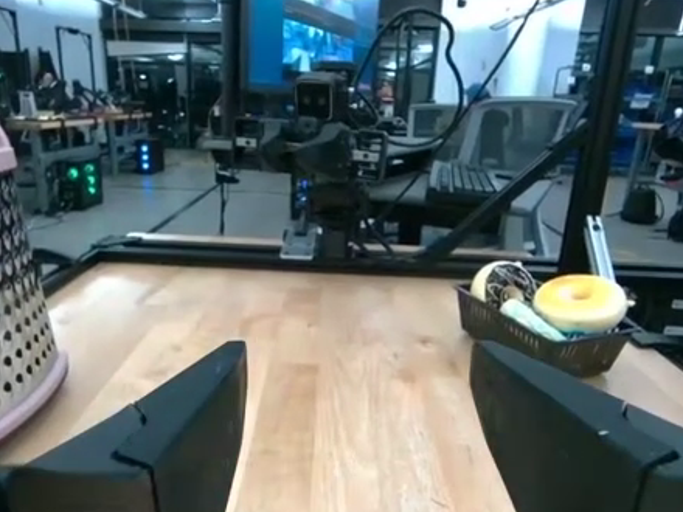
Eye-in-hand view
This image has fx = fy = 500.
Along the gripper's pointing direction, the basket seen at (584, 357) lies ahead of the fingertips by 32cm.
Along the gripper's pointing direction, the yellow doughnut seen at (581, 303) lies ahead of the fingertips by 34cm.
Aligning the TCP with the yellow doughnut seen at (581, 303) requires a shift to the right.
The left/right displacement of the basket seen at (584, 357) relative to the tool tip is 25cm to the right.
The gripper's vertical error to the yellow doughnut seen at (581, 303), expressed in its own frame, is 14cm down.
